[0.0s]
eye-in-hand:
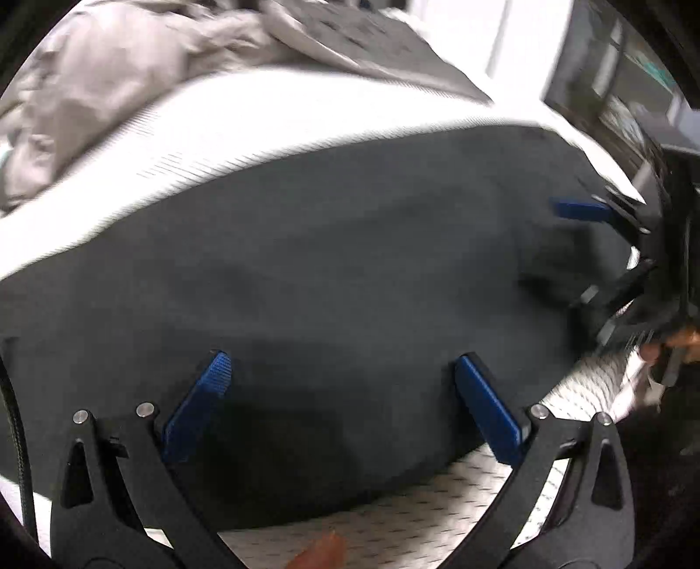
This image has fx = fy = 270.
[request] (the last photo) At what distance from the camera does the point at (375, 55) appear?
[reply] 19.7 inches
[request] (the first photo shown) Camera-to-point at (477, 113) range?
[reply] 18.1 inches
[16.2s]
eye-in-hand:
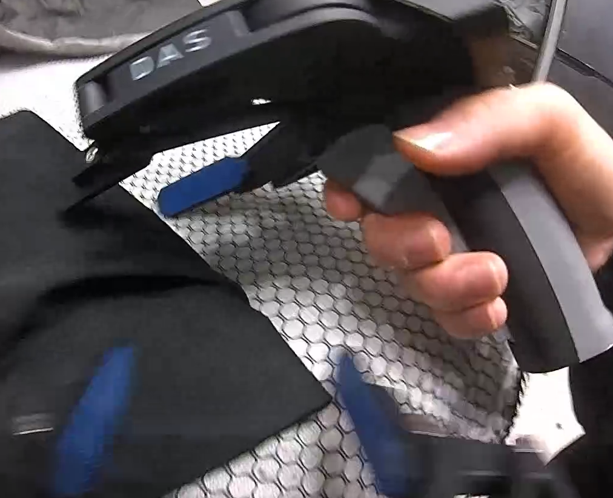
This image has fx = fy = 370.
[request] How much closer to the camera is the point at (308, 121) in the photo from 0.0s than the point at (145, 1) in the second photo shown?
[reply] 11.5 inches
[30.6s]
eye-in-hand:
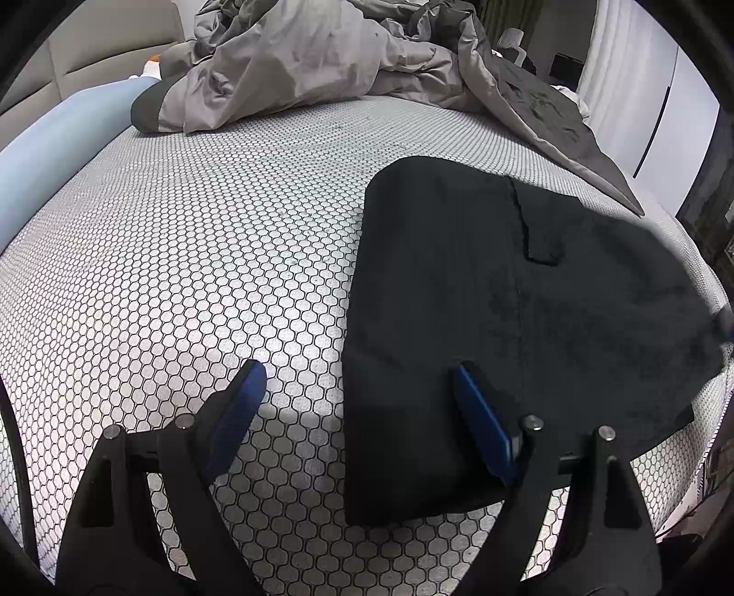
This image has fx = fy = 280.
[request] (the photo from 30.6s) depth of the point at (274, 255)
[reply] 8.1 inches
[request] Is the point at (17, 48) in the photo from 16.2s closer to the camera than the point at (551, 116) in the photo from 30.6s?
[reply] yes
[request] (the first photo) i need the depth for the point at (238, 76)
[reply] 19.5 inches
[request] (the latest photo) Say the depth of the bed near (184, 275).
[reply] 7.2 inches
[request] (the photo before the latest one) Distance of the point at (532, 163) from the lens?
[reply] 5.0 inches
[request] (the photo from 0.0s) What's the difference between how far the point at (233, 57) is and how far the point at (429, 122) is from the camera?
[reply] 4.1 inches
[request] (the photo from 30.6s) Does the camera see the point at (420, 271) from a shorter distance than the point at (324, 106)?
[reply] yes
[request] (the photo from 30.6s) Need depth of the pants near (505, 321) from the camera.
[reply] 5.2 inches
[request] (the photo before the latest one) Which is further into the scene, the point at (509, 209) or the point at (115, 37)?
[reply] the point at (115, 37)
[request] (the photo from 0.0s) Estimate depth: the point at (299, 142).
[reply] 12.5 inches
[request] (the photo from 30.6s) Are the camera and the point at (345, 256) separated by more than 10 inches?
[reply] no
